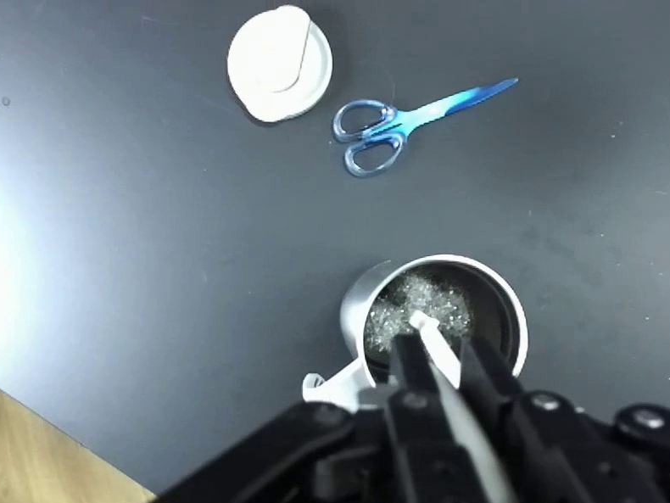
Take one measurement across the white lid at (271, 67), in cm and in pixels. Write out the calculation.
Actual span ≈ 8.7 cm
Edges: (232, 87), (326, 40)
Apparent span = √((326 − 232)² + (87 − 40)²) = 105 px
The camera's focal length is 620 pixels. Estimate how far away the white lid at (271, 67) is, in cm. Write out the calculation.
Distance = focal length × actual span / apparent span = 620 × 8.7 / 105 = 51.4 cm
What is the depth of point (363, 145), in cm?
53.2
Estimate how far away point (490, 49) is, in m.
0.531
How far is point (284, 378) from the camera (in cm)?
54.4
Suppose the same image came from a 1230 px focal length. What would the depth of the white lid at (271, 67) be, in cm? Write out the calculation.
Distance = focal length × actual span / apparent span = 1230 × 8.7 / 105 = 101.9 cm
